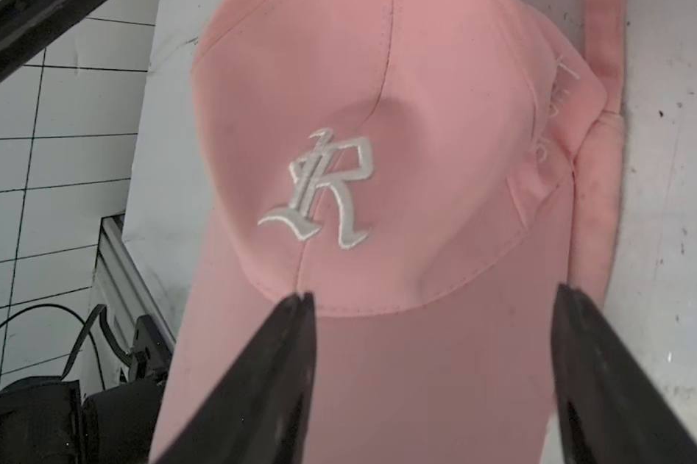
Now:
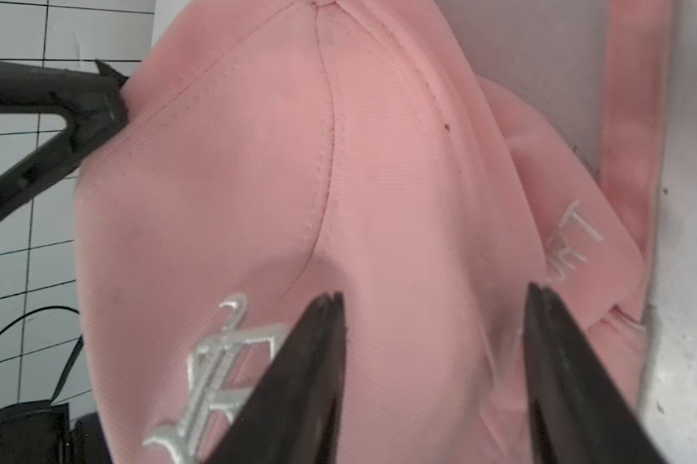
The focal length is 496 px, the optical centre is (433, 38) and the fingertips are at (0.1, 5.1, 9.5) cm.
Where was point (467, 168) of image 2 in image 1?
[507, 3]
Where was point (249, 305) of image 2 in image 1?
[334, 132]
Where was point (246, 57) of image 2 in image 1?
out of view
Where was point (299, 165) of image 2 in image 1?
[366, 39]
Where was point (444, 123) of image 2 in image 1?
out of view
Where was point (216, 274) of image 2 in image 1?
[305, 116]
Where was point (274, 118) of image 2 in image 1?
[345, 9]
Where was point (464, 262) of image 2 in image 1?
[507, 67]
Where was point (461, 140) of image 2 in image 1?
out of view
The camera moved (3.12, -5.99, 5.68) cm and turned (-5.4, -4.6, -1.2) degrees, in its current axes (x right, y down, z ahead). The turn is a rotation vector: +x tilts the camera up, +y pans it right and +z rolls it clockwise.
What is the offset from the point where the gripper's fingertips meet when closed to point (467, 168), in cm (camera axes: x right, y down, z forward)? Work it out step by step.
In image 1: (507, 3)
Lens distortion: small
With the camera's turn undone = (507, 3) rotated by (5.4, 4.6, 1.2) degrees = (551, -43)
Disparity in y = -43 - 168 = -211 px
Pixels from centre = -43 - 38 = -81 px
Depth = (focal length · move down - pixels from centre · move ahead) / disparity = (496 · (-5.99) - (-81) · 5.68) / (-211) = (-2971.04 - (-460.08)) / (-211) = -2510.96 / (-211) = 11.9 cm
Right of the camera ≈ 0.8 cm
Down from the camera ≈ 2.9 cm
Offset = (right, down, depth) - fingertips = (0.8, 2.9, 11.9) - (0.1, 5.1, 9.5) = (0.7, -2.2, 2.4) cm
Between the fingers? no
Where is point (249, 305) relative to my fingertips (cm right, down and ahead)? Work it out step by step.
In image 1: (334, 132)
Lens distortion: small
With the camera's turn undone = (334, 132) rotated by (5.4, 4.6, 1.2) degrees = (374, 82)
Disparity in y = 82 - 305 = -223 px
Pixels from centre = 82 - 38 = 44 px
Depth = (focal length · move down - pixels from centre · move ahead) / disparity = (496 · (-5.99) - 44 · 5.68) / (-223) = (-2971.04 - 249.92) / (-223) = -3220.96 / (-223) = 14.4 cm
Right of the camera ≈ -5.3 cm
Down from the camera ≈ 7.2 cm
Offset = (right, down, depth) - fingertips = (-5.3, 7.2, 14.4) - (0.1, 5.1, 9.5) = (-5.4, 2.1, 4.9) cm
Between the fingers? no
